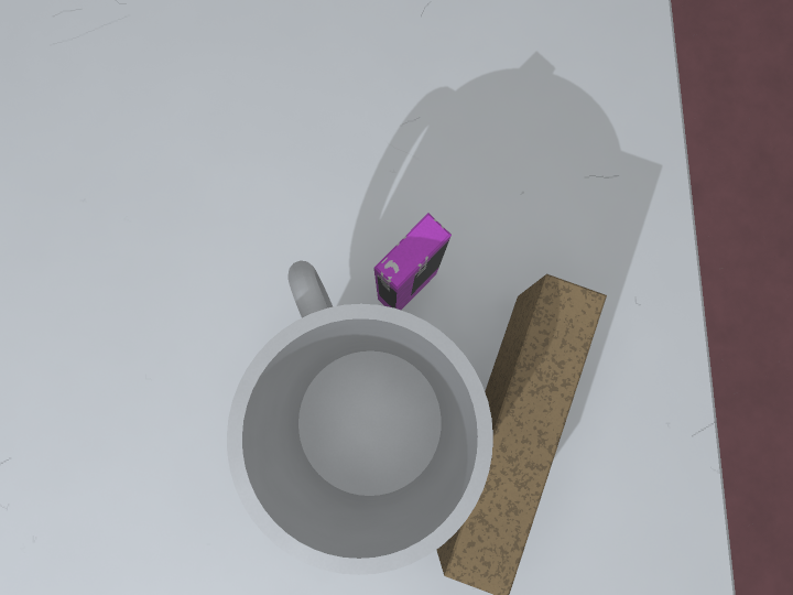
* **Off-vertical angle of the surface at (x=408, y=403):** 90 deg
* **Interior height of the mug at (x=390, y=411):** 11.0 centimetres
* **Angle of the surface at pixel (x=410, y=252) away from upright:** 90 deg
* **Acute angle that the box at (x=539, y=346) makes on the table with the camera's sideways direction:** 70 deg
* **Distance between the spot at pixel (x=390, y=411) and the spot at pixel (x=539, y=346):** 9.0 centimetres
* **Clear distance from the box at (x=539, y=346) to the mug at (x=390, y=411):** 0.5 centimetres
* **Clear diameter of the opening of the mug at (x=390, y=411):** 7.5 centimetres
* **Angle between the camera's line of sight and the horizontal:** 82 deg
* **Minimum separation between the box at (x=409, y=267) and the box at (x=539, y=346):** 4.1 centimetres
